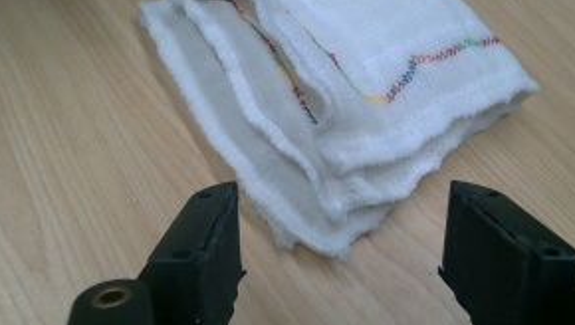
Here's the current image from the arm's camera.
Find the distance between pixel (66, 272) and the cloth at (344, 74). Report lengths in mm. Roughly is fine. around 126 mm
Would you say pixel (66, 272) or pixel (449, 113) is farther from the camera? pixel (449, 113)
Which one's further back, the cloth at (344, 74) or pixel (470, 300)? the cloth at (344, 74)
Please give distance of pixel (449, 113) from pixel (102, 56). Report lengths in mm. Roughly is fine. around 155 mm
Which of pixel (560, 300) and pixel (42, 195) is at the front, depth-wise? pixel (560, 300)
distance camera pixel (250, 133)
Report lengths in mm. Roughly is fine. around 179 mm
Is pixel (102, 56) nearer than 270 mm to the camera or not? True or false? true
